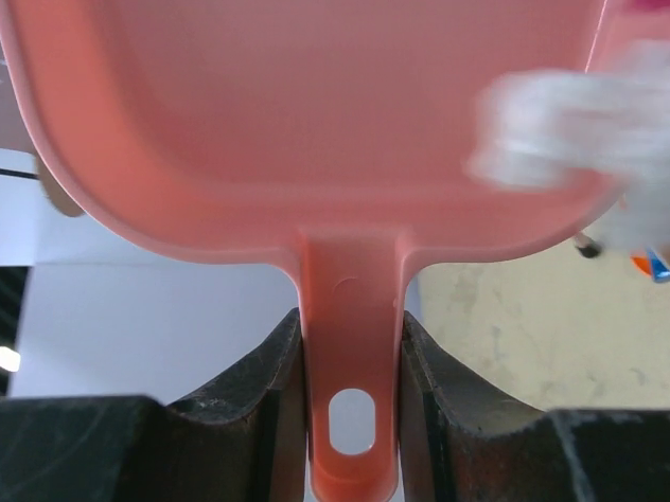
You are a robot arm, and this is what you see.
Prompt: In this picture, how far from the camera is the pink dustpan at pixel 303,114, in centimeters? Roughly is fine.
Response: 12

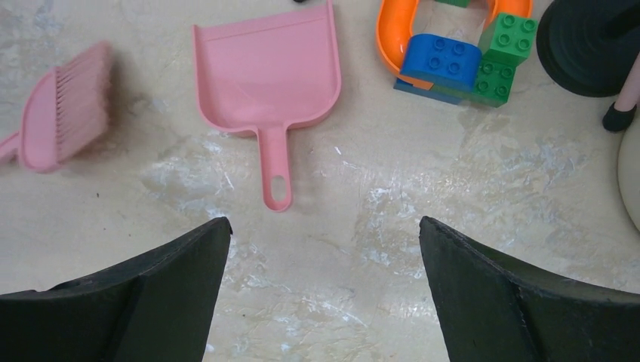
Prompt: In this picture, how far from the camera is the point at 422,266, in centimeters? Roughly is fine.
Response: 32

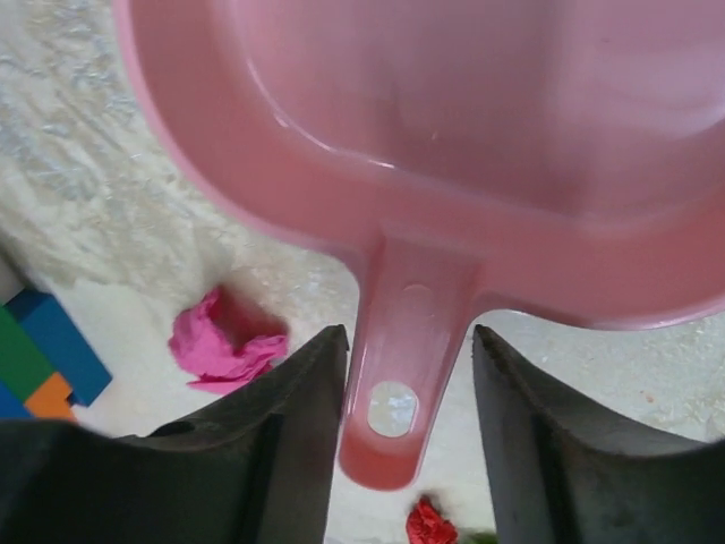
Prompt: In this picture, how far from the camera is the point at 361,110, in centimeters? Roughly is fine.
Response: 12

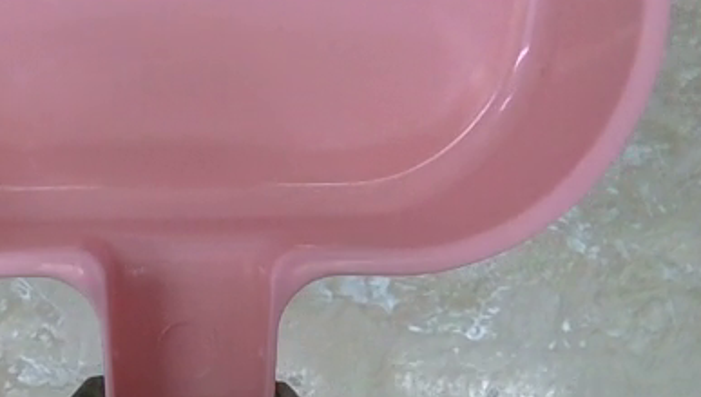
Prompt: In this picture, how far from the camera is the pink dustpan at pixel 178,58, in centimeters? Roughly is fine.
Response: 15

